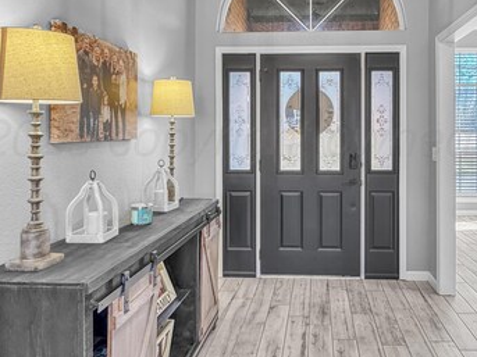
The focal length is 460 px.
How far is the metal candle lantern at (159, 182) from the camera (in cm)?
288.5
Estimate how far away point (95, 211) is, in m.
2.062
